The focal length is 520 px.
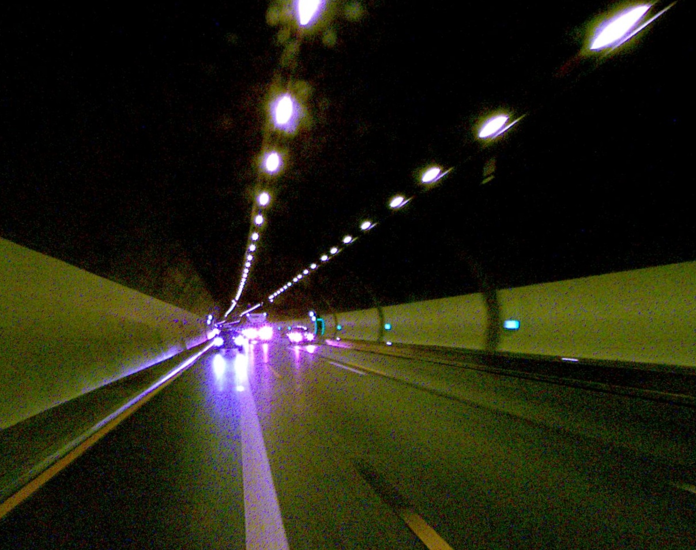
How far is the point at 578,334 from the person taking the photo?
22104 millimetres

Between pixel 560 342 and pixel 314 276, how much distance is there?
36.9m

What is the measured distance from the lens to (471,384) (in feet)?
50.4

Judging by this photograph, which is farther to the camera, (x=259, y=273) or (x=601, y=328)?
(x=259, y=273)

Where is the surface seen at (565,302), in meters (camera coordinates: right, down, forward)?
(8.01, 1.25, 22.88)

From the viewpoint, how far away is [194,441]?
7.29m

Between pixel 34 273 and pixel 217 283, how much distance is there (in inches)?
1584

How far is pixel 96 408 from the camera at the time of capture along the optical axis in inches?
381

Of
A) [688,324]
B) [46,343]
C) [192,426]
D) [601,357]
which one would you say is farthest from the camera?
[601,357]

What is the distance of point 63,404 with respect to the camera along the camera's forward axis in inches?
374

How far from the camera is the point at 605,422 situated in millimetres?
9636

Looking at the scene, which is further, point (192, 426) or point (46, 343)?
point (46, 343)

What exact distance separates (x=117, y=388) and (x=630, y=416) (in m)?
11.3

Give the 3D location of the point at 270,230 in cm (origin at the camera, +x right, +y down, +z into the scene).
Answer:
(-535, -280, 3416)

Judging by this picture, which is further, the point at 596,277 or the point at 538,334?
the point at 538,334

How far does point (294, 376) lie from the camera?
18.0 meters

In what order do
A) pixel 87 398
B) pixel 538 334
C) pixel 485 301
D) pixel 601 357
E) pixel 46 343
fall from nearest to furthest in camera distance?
pixel 46 343 < pixel 87 398 < pixel 601 357 < pixel 538 334 < pixel 485 301

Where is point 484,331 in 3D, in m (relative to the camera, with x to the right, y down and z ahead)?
(6.61, 3.06, 29.43)

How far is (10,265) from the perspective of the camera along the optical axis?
776 centimetres

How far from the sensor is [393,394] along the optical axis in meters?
13.2

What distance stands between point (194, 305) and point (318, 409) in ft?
108

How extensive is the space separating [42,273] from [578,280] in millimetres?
18837

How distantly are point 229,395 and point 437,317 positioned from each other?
24.4m
